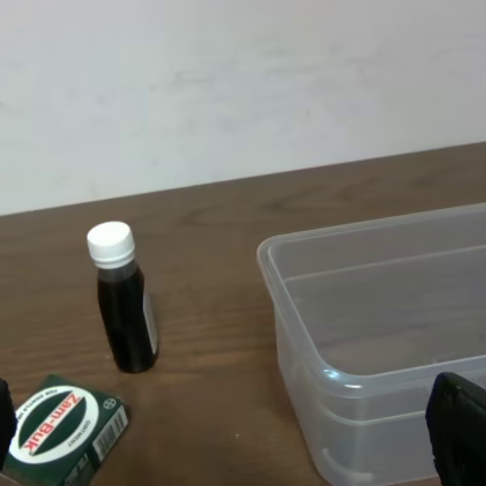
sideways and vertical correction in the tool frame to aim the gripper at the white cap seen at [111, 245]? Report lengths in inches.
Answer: Move the gripper 2.6 in left and 2.3 in down.
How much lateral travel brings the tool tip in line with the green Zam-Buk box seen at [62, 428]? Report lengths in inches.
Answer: Maybe 3.6 in left.
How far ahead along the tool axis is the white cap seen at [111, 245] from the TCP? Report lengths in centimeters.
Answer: Approximately 19.4 cm.
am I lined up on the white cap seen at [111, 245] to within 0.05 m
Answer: no
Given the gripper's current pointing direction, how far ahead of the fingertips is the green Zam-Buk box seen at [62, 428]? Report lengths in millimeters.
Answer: 125 mm forward.
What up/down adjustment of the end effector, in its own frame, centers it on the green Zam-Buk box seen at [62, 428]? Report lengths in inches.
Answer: Shift 6.0 in down.
